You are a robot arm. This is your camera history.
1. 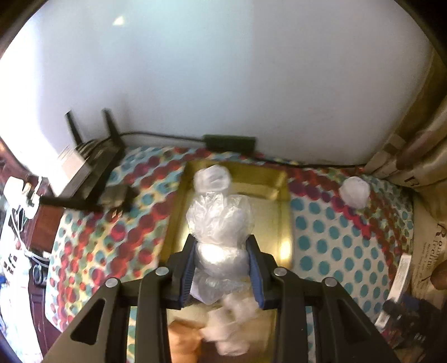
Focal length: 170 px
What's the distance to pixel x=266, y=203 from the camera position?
264mm

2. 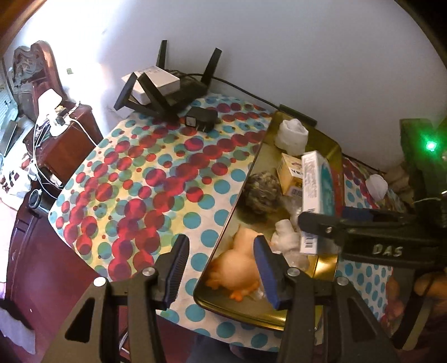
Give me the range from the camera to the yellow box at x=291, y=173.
199mm

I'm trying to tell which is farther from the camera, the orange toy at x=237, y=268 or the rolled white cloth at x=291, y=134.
The rolled white cloth

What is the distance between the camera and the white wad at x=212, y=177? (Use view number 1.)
214mm

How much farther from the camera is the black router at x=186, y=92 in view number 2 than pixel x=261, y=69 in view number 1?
118mm

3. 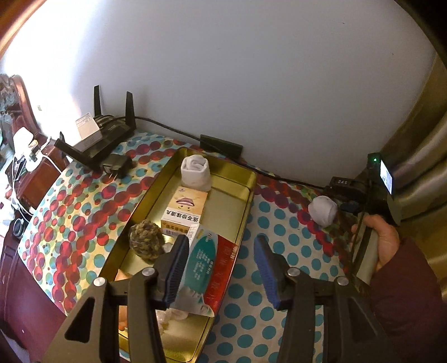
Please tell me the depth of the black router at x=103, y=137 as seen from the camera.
312mm

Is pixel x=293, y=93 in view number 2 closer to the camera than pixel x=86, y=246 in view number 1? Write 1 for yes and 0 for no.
0

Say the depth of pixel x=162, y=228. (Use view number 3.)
217mm

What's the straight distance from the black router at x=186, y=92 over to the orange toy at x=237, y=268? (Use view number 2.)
336mm

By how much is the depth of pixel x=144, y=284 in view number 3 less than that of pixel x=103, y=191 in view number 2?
157mm

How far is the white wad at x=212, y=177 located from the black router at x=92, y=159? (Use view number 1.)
260mm

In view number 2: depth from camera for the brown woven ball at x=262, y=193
196mm

